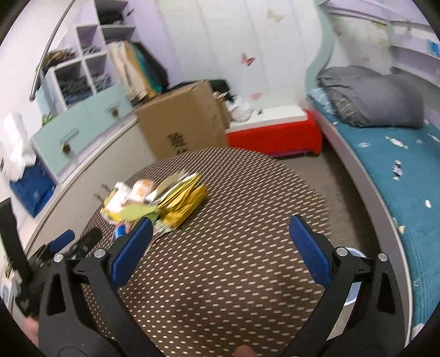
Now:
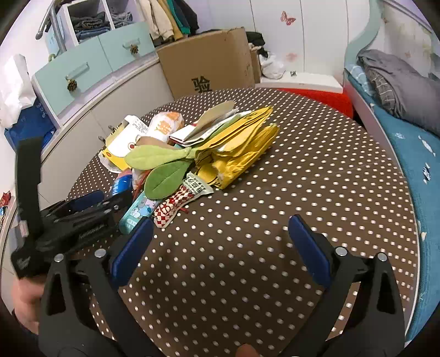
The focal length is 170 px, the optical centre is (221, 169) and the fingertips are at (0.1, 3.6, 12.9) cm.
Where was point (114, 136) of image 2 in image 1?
[110, 198]
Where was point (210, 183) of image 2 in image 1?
[170, 225]
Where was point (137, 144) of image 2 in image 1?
[125, 204]
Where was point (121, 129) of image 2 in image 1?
[113, 193]
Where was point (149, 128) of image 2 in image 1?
[132, 193]
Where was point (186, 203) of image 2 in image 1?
[156, 239]
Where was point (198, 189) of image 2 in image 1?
[162, 230]
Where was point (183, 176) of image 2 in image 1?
[154, 223]
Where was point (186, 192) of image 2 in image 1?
[156, 232]
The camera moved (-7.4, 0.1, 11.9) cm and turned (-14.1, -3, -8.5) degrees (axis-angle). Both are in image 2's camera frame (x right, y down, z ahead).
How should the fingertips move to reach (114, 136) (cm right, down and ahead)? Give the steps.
Match in image 1: (110, 198)
Lens distortion: too large to triangulate
Depth ~ 23.9 cm
Right of the camera ~ -17.7 cm
Down from the camera ~ -5.4 cm
From the fingertips = (right, down, depth) - fingertips = (-17.7, -5.4, 23.9) - (0.1, 3.6, 12.9) = (-17.8, -9.0, 11.0) cm
Between the fingers? no
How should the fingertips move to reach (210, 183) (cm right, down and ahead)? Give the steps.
Match in image 1: (170, 225)
Lens distortion: too large to triangulate
Depth ~ 18.3 cm
Right of the camera = (x - centre x) * depth / focal length = (210 - 221) * 18.3 / 170 = -1.2 cm
Down from the camera = (y - centre y) * depth / focal length = (183 - 169) * 18.3 / 170 = 1.5 cm
From the fingertips = (right, down, depth) - fingertips = (-1.2, 1.5, 18.3) - (0.1, 3.6, 12.9) = (-1.3, -2.1, 5.4) cm
Between the fingers? no
